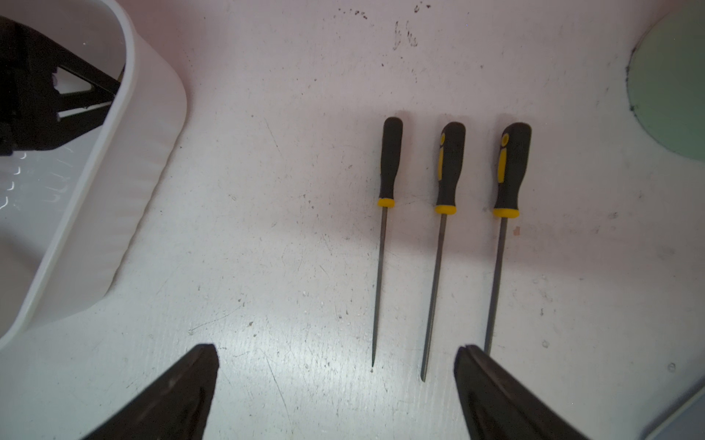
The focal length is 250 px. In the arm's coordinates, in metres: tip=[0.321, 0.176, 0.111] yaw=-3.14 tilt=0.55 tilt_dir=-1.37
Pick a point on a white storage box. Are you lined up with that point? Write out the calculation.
White storage box: pixel (77, 191)
Where the gripper would land: (358, 297)
Gap right in the picture ≈ -0.178 m
Gap up in the picture ≈ 0.071 m
Picture right, in the arm's axes = (cos(yaw), sin(yaw)) = (cos(-3.14), sin(-3.14)) = (-1.000, -0.002)
Picture up, in the arm's axes = (-sin(yaw), cos(yaw)) = (0.002, -1.000)
Move = gap right × picture right + gap up × picture up = -0.178 × (-1.000, -0.002) + 0.071 × (0.002, -1.000) = (0.178, -0.071) m
Goal = tip + move = (0.321, 0.176) + (0.178, -0.071) = (0.499, 0.105) m
Length of the move = √(0.178² + (-0.071)²) = 0.192 m
Lined up (within 0.02 m)? 0.192 ≥ 0.02, so no
